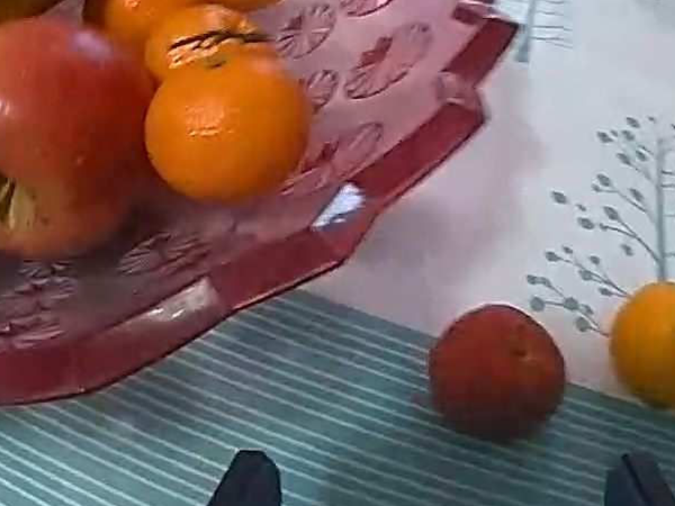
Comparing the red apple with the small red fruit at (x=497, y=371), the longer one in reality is the red apple.
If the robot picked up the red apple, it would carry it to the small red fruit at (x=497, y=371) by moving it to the right in the frame.
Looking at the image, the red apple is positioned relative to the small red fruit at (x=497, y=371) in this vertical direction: up.
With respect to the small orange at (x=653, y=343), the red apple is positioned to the left in the frame.
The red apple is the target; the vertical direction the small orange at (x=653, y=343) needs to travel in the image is up.
